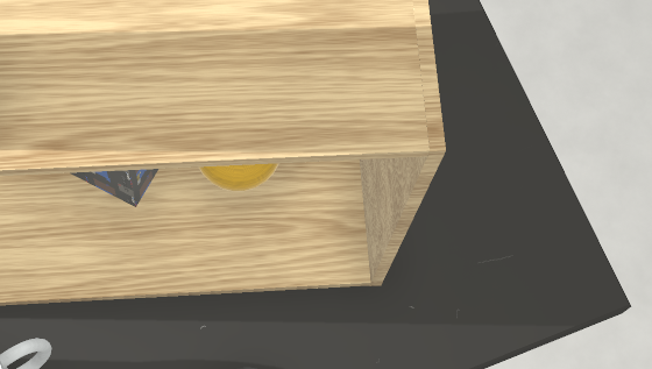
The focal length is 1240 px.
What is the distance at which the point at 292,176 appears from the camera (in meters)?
1.067

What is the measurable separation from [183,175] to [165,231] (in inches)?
2.04

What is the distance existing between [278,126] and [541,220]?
407 mm

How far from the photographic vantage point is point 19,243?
3.374 feet

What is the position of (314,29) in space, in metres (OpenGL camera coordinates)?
(-0.007, 0.096, -0.767)

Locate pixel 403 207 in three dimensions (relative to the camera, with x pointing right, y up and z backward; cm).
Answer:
(5.3, -1.6, -85.4)

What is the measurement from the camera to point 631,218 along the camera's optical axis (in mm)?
2075

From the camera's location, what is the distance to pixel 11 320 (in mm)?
1017

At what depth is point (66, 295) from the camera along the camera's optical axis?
1018 mm

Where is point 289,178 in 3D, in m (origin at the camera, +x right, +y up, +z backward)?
(-0.032, 0.005, -1.066)

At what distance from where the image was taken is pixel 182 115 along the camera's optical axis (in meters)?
0.741

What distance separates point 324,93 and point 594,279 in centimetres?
41.4

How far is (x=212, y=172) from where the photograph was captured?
101.2 cm

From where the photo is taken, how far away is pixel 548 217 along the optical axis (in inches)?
42.68

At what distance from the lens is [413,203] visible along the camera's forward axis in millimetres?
841
